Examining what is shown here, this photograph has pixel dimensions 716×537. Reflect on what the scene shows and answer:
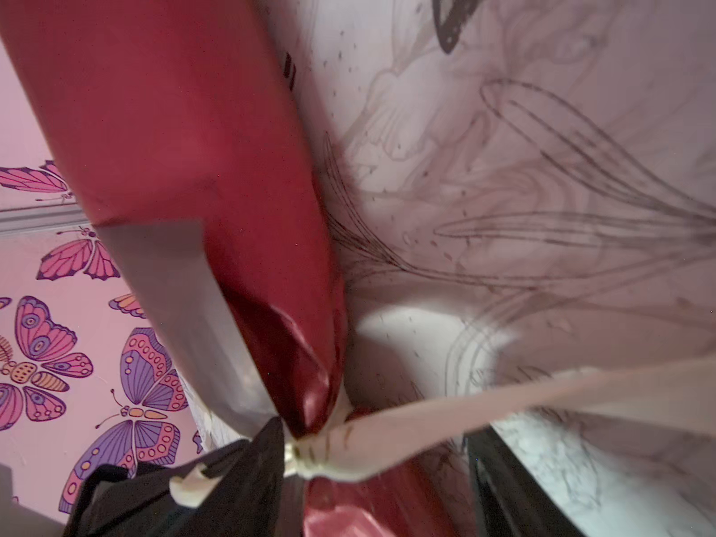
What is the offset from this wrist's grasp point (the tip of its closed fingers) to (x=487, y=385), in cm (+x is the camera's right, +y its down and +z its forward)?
(4.1, -1.1, 0.8)

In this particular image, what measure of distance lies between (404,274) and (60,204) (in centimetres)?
81.9

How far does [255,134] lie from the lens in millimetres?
116

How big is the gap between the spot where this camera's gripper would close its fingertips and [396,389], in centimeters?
4.7

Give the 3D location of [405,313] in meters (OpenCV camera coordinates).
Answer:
(0.020, 0.017, 0.123)

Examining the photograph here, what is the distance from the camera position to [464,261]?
98 millimetres

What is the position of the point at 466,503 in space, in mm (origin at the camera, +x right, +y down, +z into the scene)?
(46, 91, 125)

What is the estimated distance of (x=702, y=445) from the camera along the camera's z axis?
0.065 meters

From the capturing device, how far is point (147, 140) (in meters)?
0.108

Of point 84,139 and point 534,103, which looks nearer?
point 534,103

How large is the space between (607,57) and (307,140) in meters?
0.112

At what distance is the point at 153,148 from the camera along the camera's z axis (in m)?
0.108

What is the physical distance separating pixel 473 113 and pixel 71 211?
853mm

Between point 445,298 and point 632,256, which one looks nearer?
point 632,256

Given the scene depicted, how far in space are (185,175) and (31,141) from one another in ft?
2.028

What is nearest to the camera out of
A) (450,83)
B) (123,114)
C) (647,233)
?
(647,233)

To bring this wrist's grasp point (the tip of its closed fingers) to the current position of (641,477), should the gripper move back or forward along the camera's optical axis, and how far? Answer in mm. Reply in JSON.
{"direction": "back", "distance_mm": 19}

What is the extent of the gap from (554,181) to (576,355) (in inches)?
1.75

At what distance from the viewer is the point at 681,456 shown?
0.225 ft

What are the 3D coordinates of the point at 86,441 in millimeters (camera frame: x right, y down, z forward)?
(-488, 291, 581)

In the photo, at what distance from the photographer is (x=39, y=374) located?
22.66 inches

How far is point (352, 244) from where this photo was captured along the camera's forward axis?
5.39 inches

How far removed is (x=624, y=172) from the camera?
6.3 centimetres

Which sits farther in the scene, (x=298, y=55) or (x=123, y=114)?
(x=298, y=55)

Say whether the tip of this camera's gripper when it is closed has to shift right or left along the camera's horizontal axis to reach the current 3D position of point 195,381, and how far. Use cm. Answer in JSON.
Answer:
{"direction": "left", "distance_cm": 6.1}

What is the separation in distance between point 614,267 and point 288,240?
0.100 meters

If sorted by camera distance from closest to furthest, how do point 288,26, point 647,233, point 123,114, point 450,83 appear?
point 647,233
point 450,83
point 123,114
point 288,26
